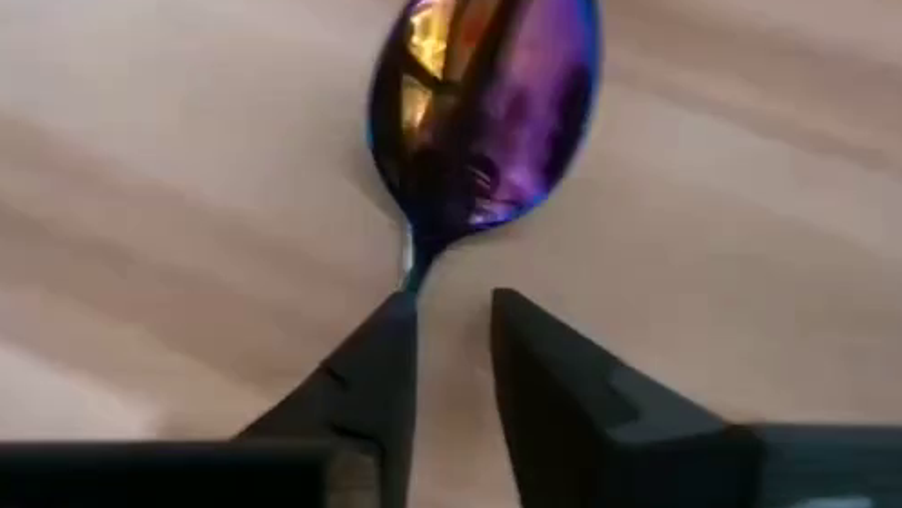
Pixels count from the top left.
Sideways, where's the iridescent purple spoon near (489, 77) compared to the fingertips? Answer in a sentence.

Compared with the fingertips, the iridescent purple spoon near (489, 77) sits off to the side by 4 mm to the right.

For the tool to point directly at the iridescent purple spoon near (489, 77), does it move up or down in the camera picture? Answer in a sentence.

Going by the hand-eye camera, the hand must shift toward the iridescent purple spoon near (489, 77) up.

